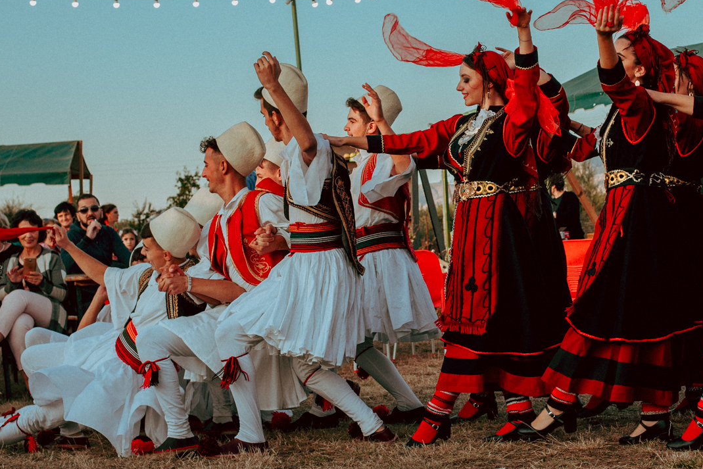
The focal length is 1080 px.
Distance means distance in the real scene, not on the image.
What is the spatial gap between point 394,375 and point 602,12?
2290 mm

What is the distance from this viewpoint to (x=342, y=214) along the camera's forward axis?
4984mm

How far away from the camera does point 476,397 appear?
208 inches

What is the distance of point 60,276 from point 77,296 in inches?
10.6

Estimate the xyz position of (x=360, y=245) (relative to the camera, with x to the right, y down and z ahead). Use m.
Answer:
(0.05, 0.05, 5.67)

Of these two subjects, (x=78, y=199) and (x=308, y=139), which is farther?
(x=78, y=199)

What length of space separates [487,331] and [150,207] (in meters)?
22.1

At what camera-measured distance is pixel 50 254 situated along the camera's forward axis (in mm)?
8745

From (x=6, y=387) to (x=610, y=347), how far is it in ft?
16.0

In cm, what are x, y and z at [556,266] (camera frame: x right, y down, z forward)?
(94, 15, 490)

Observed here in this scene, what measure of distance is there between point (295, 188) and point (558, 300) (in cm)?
130

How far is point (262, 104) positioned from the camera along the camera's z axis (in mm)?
5163

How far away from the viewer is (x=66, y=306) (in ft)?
31.9

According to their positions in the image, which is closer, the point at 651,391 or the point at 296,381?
the point at 651,391

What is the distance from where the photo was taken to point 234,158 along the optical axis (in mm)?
5224

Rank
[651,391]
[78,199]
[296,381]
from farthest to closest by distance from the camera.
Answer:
[78,199], [296,381], [651,391]

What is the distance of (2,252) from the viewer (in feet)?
27.4

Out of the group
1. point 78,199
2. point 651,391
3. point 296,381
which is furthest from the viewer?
point 78,199

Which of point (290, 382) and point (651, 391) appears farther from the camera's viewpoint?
point (290, 382)

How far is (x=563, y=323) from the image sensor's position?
485cm

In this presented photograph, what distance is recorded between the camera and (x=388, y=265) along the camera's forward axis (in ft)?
18.1

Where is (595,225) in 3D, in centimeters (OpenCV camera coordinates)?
(105, -4, 456)

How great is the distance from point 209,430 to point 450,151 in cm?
189
